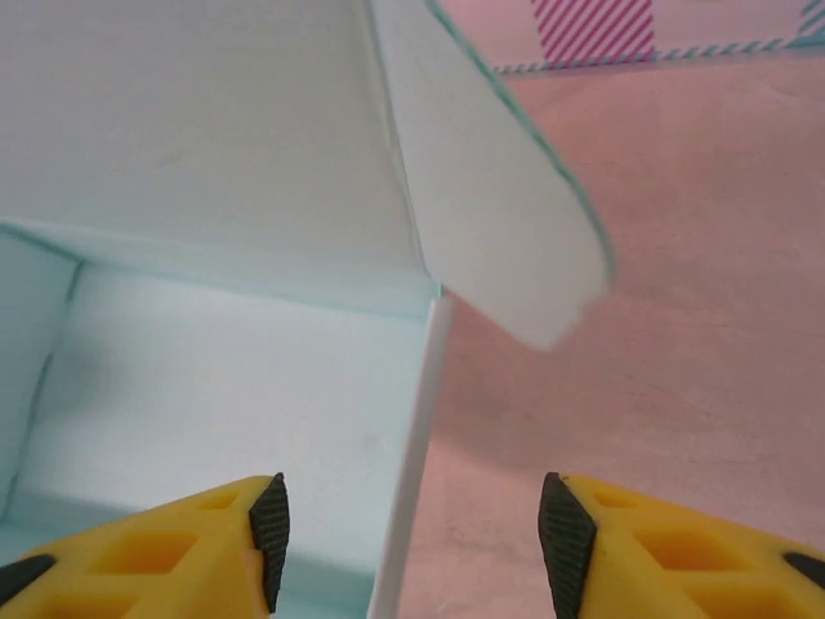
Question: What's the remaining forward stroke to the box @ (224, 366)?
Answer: About 0.085 m.

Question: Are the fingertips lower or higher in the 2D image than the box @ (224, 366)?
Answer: Lower.

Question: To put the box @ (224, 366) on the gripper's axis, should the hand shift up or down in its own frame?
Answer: Down.

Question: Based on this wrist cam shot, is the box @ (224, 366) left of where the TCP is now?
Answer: yes

